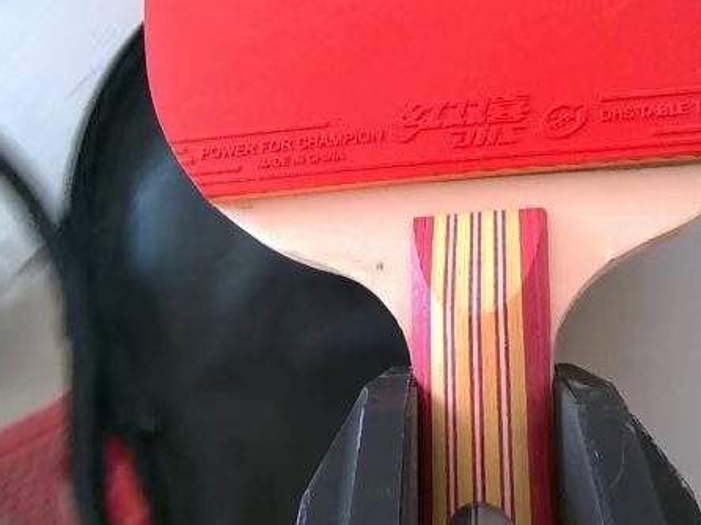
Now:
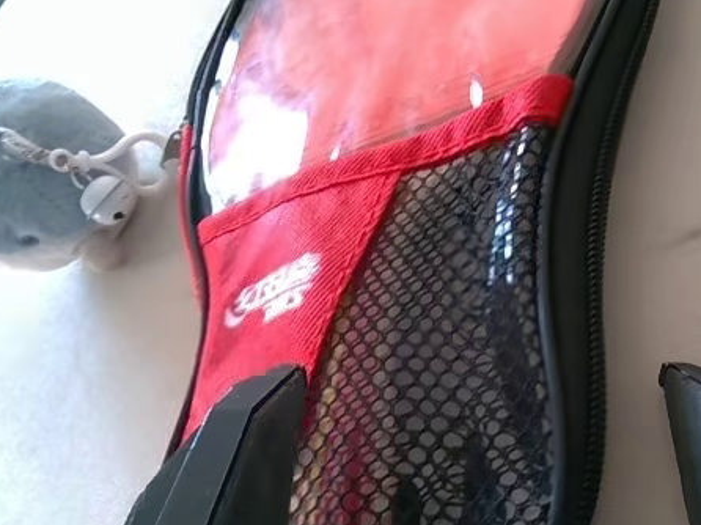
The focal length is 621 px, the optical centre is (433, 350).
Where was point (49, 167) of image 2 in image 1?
out of view
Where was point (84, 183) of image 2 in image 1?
out of view
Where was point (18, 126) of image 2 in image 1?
out of view
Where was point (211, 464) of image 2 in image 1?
on the gripper
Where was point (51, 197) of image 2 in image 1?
out of view
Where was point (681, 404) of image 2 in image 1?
on the gripper
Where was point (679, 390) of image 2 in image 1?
on the gripper
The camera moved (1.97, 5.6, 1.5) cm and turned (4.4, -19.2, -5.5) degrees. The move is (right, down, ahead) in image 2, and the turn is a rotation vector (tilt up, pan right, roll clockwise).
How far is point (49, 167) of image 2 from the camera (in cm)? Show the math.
Match in image 1: out of view, so can't triangulate
Depth: about 22.7 cm
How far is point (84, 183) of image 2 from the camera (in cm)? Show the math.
Match in image 1: out of view, so can't triangulate
Depth: about 23.2 cm
